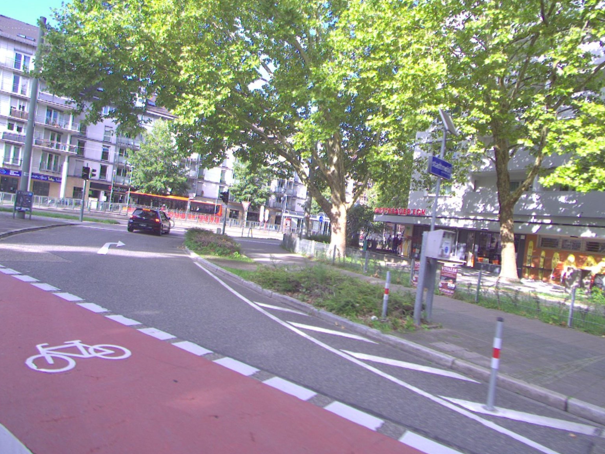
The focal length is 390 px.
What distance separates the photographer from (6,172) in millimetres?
49716

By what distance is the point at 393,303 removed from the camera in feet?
23.4

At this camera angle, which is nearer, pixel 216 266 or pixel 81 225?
pixel 216 266

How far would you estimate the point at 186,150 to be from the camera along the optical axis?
986 inches

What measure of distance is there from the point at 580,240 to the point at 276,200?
5752cm

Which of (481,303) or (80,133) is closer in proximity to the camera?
(481,303)

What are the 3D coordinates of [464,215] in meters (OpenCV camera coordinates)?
(11.66, -0.77, 27.43)

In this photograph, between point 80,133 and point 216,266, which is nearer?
point 216,266

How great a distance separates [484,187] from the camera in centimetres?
2757

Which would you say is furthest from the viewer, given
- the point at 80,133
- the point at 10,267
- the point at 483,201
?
the point at 80,133

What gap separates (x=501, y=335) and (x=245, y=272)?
6731 mm

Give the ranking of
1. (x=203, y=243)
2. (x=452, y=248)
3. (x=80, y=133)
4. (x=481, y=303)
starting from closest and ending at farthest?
(x=452, y=248), (x=481, y=303), (x=203, y=243), (x=80, y=133)

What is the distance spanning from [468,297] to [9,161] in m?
56.6

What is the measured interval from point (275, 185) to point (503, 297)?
64.4 m

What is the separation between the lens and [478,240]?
86.8ft

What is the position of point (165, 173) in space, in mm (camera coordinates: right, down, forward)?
(-19277, -7237, 55978)

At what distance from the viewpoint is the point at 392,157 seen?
13818 mm

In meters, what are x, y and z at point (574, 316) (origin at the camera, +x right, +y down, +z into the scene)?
(6.46, 2.04, 8.92)

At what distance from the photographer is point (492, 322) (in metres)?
8.14

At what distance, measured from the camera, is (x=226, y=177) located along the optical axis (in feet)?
227

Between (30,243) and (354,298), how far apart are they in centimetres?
997

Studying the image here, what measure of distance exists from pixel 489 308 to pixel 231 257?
31.5 feet

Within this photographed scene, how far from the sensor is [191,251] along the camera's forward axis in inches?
621
